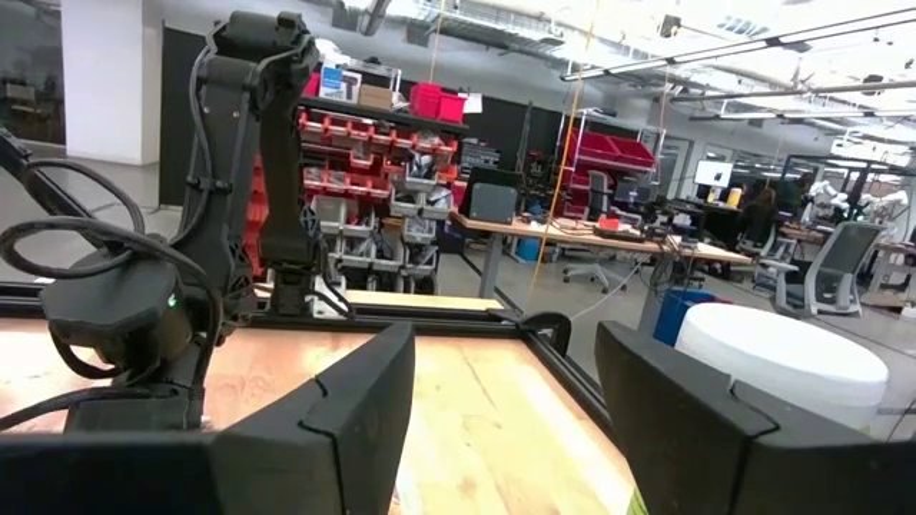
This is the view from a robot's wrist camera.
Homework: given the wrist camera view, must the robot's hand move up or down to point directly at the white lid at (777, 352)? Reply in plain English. To aim directly at the white lid at (777, 352), the end effector must shift, in its own camera frame, down.
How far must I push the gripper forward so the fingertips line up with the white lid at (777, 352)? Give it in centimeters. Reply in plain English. Projected onto the approach axis, the distance from the fingertips to the white lid at (777, 352) comes to 12.2cm.
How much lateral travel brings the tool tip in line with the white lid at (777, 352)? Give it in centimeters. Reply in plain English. The arm's lateral step to align the jaws with the white lid at (777, 352) is 16.4cm to the right.
